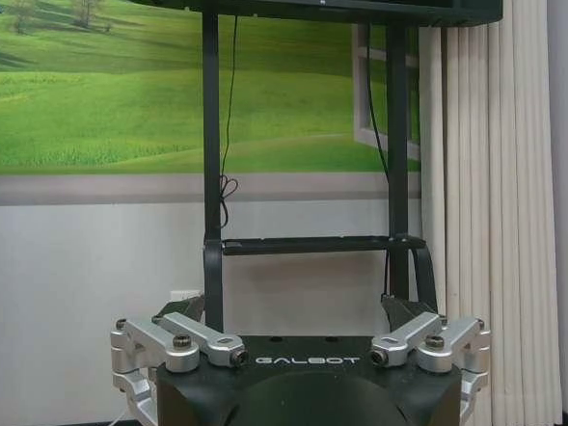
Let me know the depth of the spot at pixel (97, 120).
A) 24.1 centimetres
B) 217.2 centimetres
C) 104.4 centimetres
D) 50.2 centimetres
C
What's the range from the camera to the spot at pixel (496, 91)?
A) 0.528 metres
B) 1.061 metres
B
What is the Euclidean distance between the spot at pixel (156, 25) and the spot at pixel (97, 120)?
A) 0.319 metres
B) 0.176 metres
A
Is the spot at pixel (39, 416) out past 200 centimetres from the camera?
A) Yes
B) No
B
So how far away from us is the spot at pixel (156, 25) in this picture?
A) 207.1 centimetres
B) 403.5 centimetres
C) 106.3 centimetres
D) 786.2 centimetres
C
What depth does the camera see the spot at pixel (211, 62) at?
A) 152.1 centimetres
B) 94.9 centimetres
B
